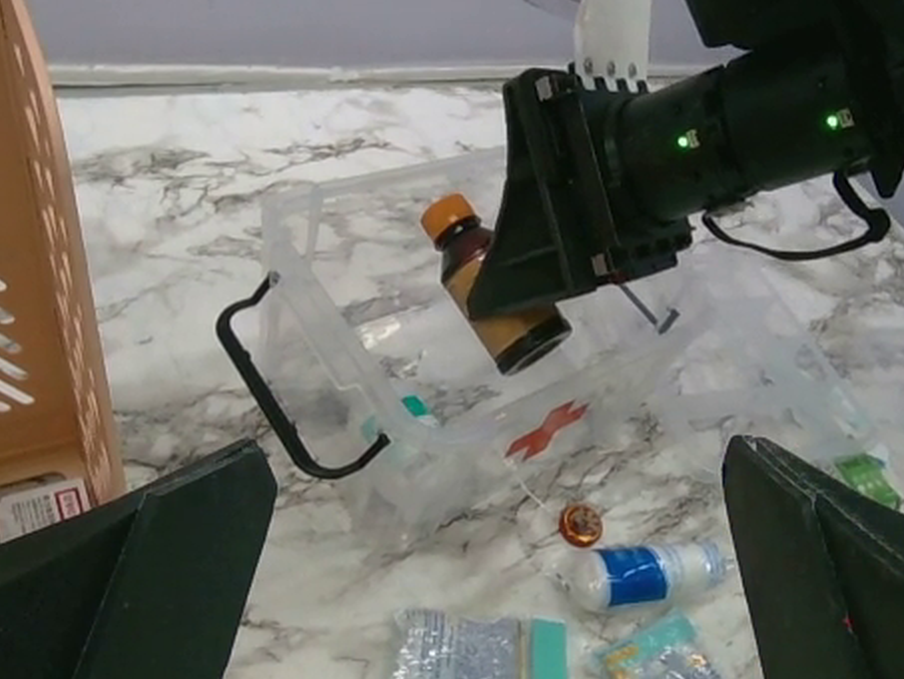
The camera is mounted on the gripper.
Q1. Tell me the sideways offset of the small orange cap at pixel (450,208) relative to the end effector. Roughly is fine.
A1. 4 centimetres left

Q2. How far is the fingertip position from the black handle at pixel (268,402)? Roughly is fine.
A2. ~24 centimetres

Q3. How far past the fingertips, in the pointing direction, is the small orange cap at pixel (450,208)? Roughly is fine.
A3. ~25 centimetres

